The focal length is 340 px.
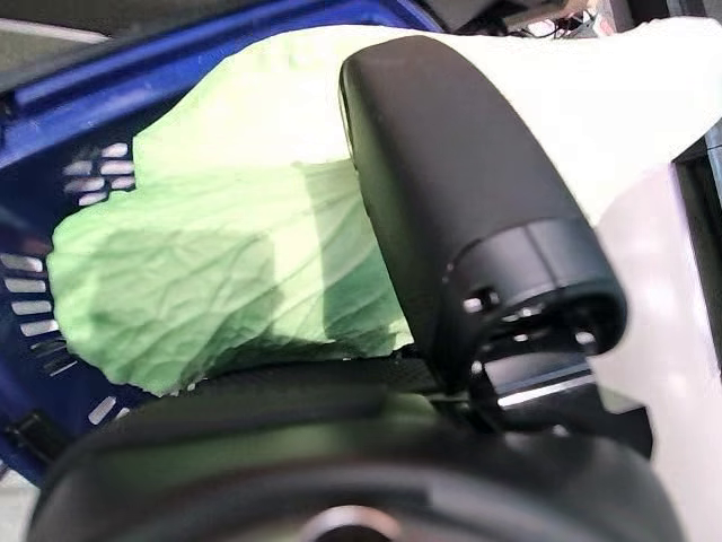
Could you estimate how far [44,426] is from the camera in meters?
0.180

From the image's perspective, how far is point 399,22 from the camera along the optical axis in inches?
12.82

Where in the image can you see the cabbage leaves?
(216, 247)

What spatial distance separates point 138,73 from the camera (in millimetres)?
240

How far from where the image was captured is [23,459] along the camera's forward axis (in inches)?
6.50

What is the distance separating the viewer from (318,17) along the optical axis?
11.53 inches
